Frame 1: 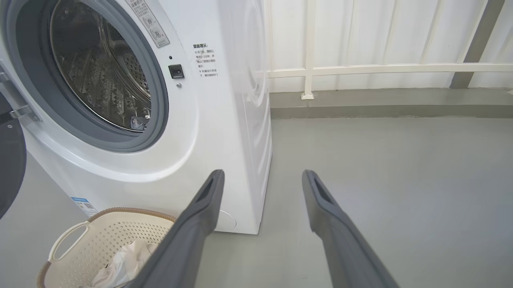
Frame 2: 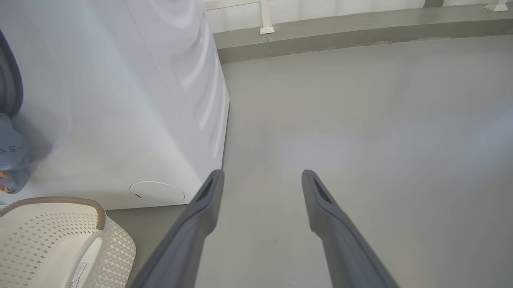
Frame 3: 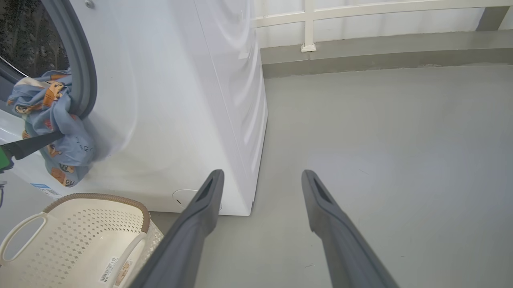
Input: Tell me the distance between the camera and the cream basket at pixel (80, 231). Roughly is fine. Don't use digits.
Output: forty-six centimetres
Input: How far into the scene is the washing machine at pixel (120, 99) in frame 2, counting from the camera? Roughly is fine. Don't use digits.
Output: twenty-four centimetres
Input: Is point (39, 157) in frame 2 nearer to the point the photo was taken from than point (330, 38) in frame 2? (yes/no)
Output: yes
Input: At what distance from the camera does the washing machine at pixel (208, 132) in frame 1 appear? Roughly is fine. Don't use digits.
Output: thirty-six centimetres
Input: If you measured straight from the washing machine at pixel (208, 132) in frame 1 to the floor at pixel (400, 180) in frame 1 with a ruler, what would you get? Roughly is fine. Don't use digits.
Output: sixty-seven centimetres
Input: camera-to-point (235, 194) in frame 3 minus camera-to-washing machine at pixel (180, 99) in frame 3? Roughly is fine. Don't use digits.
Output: fourteen centimetres
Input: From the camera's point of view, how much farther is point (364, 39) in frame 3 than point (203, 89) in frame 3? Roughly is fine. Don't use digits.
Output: seventy-three centimetres
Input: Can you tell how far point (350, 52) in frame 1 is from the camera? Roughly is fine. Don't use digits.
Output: one hundred one centimetres
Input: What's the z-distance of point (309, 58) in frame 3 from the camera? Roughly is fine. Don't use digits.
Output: eighty-nine centimetres
